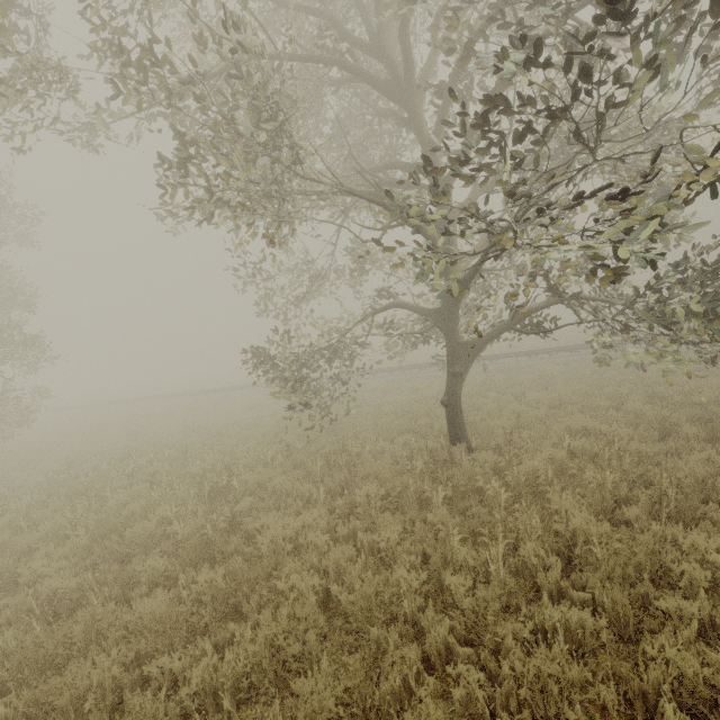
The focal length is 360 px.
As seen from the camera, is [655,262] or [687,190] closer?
[687,190]

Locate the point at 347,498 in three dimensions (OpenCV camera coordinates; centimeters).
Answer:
(-25, 271, 702)

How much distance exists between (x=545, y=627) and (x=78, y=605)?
6663mm

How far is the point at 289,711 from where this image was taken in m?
3.46

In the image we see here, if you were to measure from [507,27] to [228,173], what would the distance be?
4470 mm

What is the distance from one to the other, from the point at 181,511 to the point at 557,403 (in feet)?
35.5

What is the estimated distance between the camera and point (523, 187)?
30.6 feet

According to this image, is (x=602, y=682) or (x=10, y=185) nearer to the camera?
(x=602, y=682)

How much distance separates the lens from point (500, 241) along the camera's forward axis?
13.9 feet

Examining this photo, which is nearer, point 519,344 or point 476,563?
point 476,563

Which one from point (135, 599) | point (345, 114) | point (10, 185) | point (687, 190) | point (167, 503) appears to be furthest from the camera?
point (10, 185)

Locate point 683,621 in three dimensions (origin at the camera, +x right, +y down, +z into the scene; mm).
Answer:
(3231, 2613, 3596)

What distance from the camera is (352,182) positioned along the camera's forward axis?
11.5 metres

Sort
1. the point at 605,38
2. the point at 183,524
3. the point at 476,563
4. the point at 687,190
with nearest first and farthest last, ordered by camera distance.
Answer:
the point at 605,38, the point at 687,190, the point at 476,563, the point at 183,524

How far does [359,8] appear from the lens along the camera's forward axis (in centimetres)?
816

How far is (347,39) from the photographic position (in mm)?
7801

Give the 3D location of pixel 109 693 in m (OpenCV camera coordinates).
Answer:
(-2.51, 3.35, 3.62)

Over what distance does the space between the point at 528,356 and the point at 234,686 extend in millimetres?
21249

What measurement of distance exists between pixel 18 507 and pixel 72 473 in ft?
9.02

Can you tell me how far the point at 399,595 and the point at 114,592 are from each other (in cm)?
411

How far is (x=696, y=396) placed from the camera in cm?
962

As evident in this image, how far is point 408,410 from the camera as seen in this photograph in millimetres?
12727

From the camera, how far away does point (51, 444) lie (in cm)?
1791
